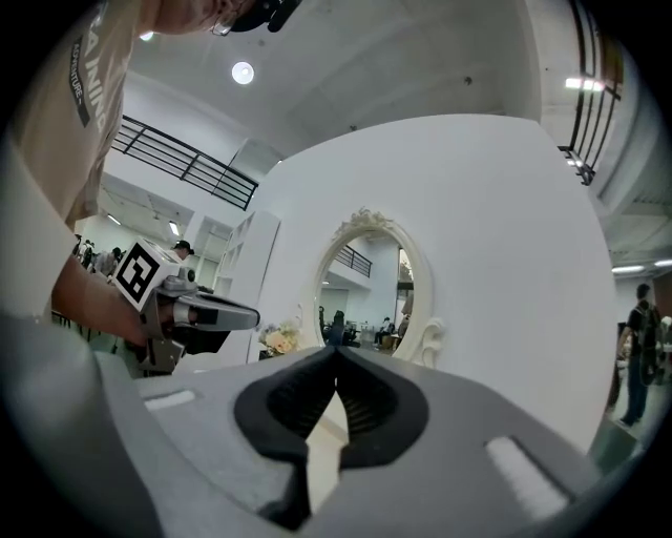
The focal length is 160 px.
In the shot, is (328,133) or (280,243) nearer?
(280,243)

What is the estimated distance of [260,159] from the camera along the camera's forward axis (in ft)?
12.09

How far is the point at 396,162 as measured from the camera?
72.4 cm

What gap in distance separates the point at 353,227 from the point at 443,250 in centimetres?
39.9

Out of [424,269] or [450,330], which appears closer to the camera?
[450,330]

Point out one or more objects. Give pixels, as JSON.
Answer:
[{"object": "mirror", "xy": [368, 283]}]

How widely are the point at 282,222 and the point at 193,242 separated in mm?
2374

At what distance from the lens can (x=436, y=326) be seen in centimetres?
40.0

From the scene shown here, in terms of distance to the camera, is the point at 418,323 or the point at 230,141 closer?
the point at 418,323

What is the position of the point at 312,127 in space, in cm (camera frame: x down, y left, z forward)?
(-415.3, 72.9, 378.3)

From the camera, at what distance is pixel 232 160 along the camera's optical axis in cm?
302.2

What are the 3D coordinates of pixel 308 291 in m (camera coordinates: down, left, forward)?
(0.123, 0.147, 0.795)

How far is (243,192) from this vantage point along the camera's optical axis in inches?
123.61

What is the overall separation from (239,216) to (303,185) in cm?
246.5

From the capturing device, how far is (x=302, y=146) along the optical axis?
4.01 m

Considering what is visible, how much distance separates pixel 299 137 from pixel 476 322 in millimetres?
5639

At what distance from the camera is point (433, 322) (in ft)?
1.32

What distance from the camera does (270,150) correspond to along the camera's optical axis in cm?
376.7
